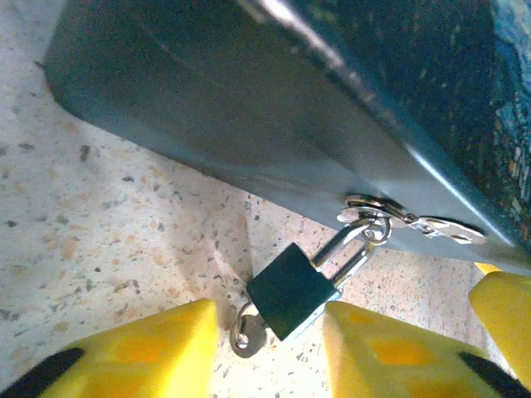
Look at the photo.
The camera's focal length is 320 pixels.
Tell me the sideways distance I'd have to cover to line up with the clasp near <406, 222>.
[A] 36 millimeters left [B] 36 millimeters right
[B]
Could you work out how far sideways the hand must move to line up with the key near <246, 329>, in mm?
8 millimeters left
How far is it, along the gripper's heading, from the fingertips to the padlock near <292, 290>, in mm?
8 millimeters
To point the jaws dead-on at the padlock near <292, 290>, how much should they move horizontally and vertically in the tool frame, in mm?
7 millimeters right and 3 millimeters up
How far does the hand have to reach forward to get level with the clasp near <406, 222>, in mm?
7 millimeters
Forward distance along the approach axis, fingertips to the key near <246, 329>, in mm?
12 millimeters
